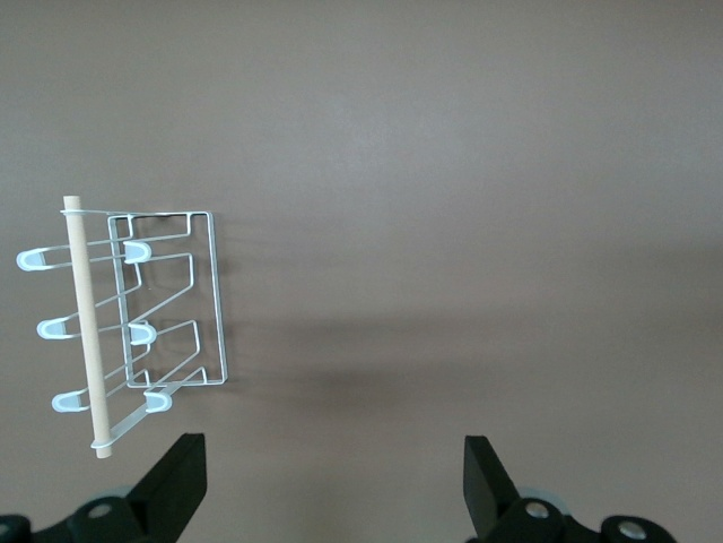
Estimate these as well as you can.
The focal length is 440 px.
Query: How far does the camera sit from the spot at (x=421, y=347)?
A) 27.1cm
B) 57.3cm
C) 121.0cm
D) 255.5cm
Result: B)
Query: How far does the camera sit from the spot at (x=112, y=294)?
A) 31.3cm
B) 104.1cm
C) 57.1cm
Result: C)
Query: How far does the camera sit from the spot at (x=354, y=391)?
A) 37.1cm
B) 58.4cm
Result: B)
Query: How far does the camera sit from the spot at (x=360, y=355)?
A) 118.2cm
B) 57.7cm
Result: B)
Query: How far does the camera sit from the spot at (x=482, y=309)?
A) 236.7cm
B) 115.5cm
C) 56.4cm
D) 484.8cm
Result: C)
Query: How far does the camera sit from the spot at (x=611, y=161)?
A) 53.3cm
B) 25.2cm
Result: A)
